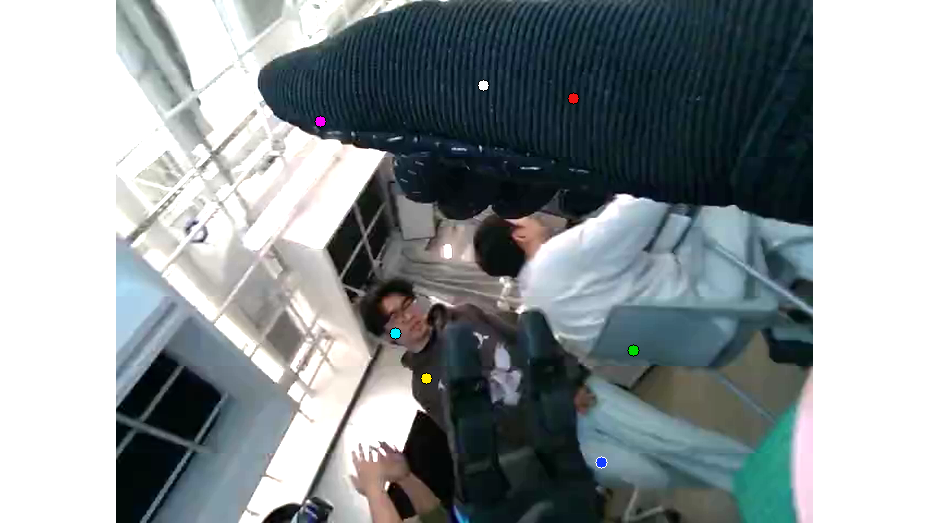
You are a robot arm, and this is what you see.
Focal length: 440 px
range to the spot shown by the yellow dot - 117 cm
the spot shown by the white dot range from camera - 6 cm
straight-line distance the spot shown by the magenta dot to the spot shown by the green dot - 115 cm
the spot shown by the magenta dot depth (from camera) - 8 cm
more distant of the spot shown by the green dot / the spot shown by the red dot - the spot shown by the green dot
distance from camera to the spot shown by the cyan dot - 114 cm
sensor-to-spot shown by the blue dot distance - 108 cm
